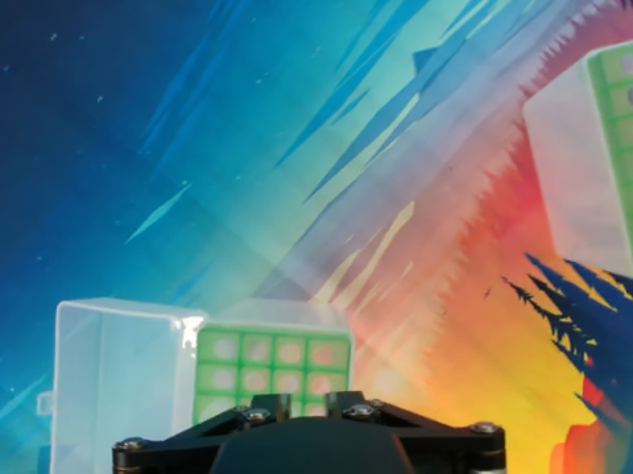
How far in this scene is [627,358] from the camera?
45.1 centimetres

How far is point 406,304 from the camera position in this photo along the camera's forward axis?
454 millimetres

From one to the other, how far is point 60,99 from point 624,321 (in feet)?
1.507

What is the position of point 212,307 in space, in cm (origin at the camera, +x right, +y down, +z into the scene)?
(-8.0, 5.4, 45.8)

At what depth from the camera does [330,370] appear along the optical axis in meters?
0.321

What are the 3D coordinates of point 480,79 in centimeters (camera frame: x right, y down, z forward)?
(12.2, -11.7, 44.7)

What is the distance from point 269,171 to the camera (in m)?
0.454

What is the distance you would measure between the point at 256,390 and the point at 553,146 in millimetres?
254

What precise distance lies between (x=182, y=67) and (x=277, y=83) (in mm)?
73

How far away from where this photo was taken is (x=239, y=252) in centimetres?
45.7

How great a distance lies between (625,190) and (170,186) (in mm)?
309

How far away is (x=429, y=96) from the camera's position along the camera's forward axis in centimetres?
44.8

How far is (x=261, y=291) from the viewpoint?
1.500ft

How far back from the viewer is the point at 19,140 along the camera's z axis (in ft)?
1.505

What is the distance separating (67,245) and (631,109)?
0.392 metres

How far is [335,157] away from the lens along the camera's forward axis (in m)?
0.452

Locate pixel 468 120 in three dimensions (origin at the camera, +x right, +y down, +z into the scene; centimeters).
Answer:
(11.4, -8.7, 44.8)

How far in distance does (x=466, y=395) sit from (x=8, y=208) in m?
0.380
